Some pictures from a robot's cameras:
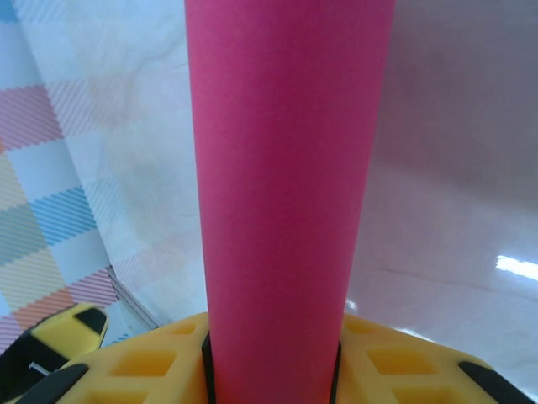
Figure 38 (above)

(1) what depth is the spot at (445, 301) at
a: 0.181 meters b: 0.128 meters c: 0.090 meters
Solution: b
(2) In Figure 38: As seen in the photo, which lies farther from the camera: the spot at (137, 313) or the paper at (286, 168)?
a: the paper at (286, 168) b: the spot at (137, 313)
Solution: b
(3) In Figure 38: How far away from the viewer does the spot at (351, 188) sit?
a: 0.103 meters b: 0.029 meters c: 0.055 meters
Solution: c
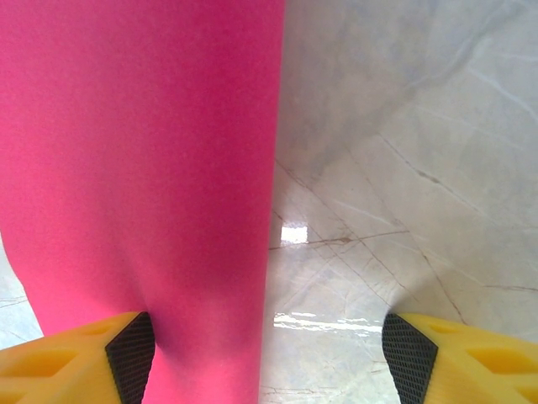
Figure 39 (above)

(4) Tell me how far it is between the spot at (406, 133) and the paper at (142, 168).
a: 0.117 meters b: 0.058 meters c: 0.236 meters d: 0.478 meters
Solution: b
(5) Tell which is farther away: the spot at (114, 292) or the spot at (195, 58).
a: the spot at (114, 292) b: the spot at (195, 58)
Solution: a
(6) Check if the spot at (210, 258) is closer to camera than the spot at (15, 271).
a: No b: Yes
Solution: b
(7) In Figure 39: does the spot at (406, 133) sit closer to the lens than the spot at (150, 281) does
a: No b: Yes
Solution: b
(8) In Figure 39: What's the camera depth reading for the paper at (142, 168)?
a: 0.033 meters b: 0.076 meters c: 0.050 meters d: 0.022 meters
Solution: b
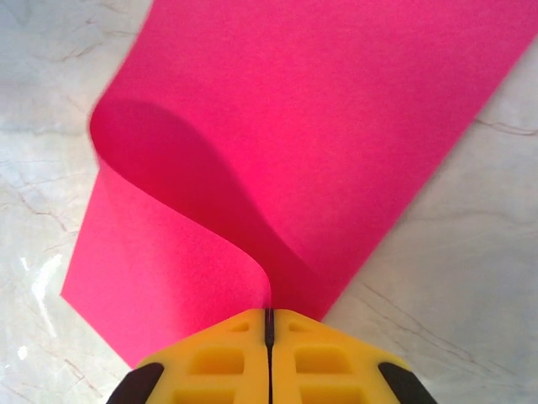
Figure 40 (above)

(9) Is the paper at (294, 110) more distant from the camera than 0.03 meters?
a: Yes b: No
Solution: a
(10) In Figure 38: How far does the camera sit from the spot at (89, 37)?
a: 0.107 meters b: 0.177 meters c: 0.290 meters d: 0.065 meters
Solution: c
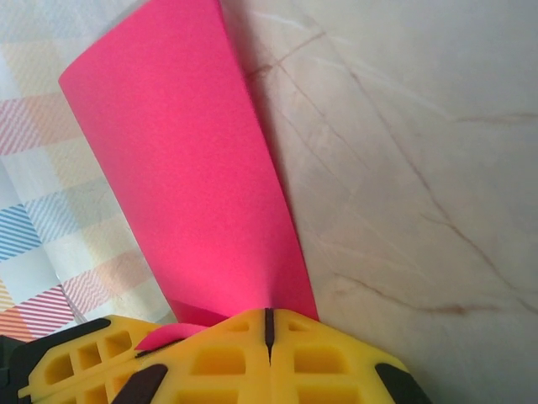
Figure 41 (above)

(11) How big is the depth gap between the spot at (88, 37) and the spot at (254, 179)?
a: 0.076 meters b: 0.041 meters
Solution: b
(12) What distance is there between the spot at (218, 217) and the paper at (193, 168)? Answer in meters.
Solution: 0.015 meters.
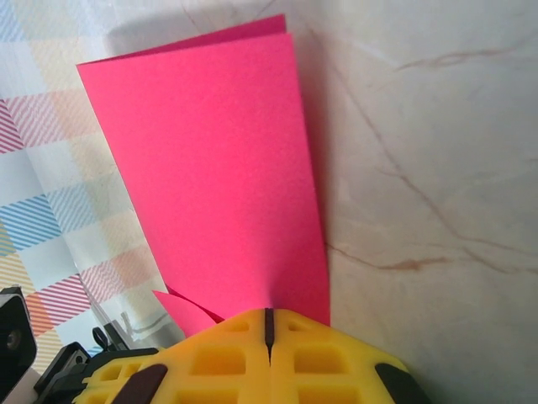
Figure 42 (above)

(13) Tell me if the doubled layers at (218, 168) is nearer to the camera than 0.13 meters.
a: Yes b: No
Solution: a
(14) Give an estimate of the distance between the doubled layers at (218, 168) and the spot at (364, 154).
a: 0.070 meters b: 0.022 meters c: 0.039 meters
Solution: c
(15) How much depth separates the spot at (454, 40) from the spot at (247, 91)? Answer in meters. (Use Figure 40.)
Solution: 0.021 meters.
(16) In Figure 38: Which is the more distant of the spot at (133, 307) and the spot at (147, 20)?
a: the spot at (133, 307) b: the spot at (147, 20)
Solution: a
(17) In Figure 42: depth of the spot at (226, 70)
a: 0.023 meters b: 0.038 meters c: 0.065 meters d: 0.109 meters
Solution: c
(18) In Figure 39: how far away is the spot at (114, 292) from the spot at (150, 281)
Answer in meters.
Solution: 0.017 meters.
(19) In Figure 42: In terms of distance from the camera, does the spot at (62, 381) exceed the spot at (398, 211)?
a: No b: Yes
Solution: b
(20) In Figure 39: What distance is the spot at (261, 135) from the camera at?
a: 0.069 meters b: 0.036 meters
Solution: a
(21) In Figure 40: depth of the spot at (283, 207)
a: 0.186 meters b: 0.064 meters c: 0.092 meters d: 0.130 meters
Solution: c
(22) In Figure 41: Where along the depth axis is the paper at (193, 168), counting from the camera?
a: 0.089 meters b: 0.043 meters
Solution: a
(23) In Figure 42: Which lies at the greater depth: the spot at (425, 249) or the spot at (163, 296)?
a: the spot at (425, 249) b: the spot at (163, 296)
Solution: b
